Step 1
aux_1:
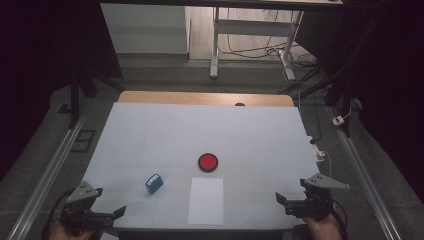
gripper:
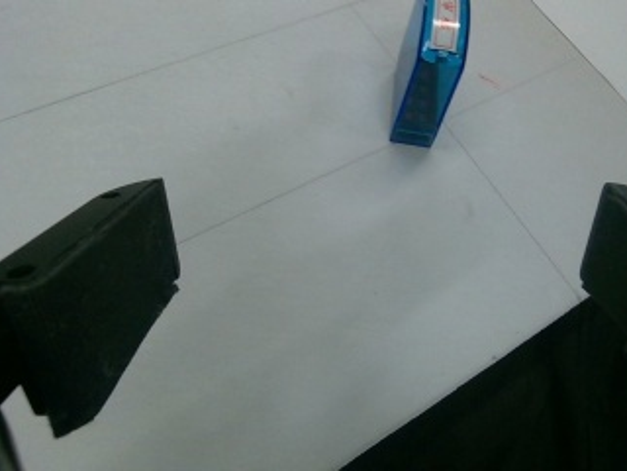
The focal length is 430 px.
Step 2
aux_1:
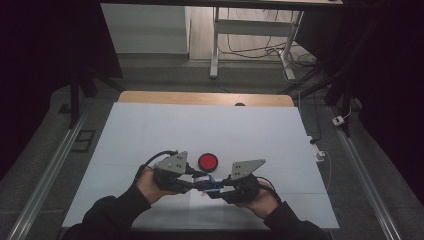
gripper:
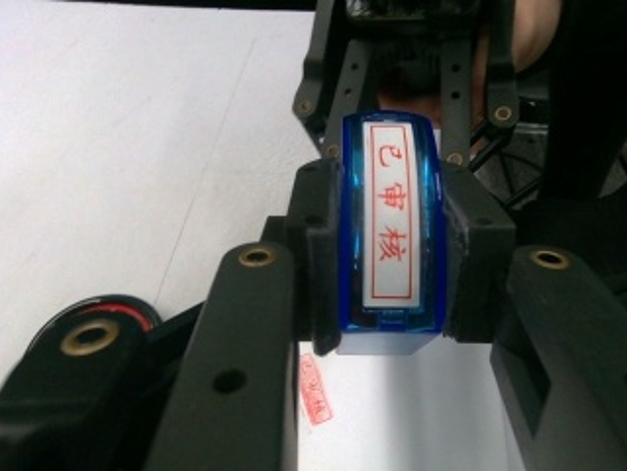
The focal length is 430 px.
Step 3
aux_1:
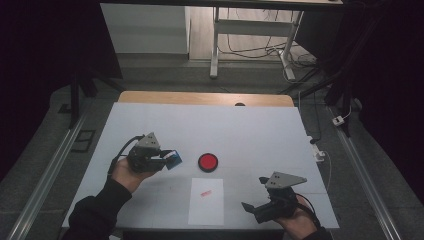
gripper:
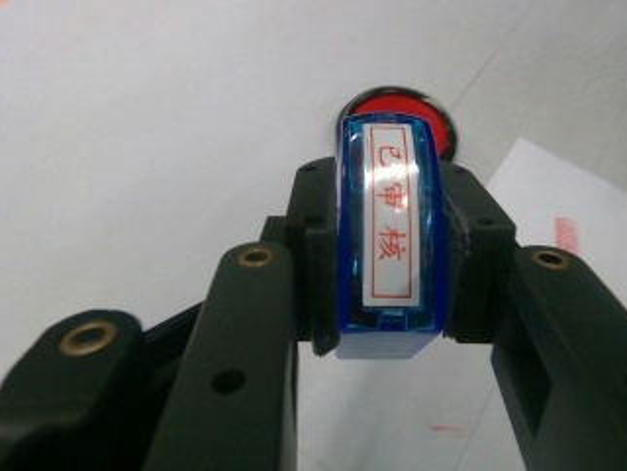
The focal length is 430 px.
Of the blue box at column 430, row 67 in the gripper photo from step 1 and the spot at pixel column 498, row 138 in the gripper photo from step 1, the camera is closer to the blue box at column 430, row 67 in the gripper photo from step 1.
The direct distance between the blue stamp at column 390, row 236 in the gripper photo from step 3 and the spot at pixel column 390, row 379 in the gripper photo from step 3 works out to 10.7 centimeters.
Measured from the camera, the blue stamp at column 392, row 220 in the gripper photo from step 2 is 9.8 centimeters away.
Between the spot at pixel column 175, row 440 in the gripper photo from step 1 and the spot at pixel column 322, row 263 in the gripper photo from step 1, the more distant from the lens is the spot at pixel column 322, row 263 in the gripper photo from step 1.
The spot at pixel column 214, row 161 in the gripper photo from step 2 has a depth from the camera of 31.8 centimeters.
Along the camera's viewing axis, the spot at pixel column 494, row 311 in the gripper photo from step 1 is 16.8 centimeters out.
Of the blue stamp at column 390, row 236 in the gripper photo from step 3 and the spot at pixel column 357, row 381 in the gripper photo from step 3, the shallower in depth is the blue stamp at column 390, row 236 in the gripper photo from step 3.
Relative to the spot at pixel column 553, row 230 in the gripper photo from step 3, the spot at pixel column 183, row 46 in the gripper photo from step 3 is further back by 7.3 centimeters.
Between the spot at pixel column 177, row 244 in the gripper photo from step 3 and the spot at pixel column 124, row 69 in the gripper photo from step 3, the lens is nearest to the spot at pixel column 177, row 244 in the gripper photo from step 3.
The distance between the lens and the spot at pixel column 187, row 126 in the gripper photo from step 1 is 19.9 centimeters.
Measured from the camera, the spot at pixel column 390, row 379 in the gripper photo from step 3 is 18.0 centimeters away.
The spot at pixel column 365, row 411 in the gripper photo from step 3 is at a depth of 17.4 centimeters.
